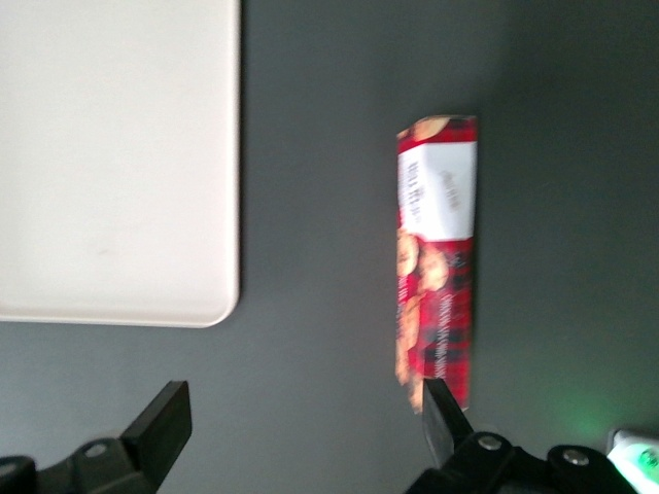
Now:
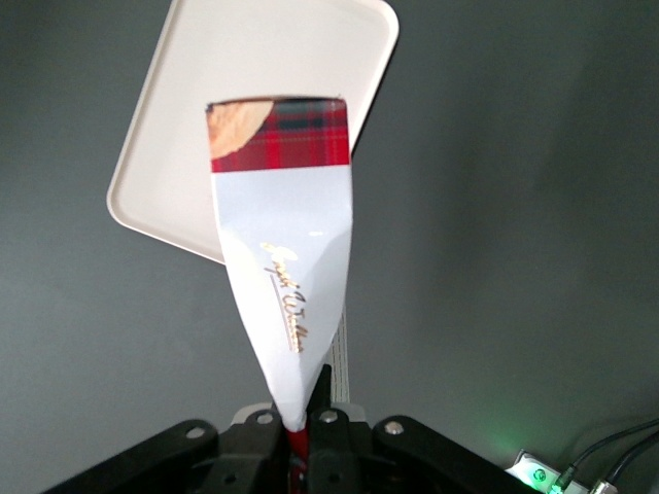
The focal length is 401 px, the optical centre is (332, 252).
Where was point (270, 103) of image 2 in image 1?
moved
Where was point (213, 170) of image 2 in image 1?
moved
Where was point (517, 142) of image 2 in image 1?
[479, 19]
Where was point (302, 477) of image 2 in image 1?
on the gripper
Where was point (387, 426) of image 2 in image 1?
on the gripper
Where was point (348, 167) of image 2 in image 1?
moved
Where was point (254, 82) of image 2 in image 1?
[113, 71]
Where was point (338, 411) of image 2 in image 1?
on the gripper
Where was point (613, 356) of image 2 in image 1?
out of view
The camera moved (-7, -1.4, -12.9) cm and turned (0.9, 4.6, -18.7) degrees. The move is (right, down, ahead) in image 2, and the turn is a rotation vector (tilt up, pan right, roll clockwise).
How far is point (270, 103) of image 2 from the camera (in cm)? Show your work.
In image 1: it moved, so can't triangulate
Depth by eye ≈ 11.2 cm
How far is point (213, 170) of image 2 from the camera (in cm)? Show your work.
In image 1: it moved, so can't triangulate
Depth by eye ≈ 11.5 cm
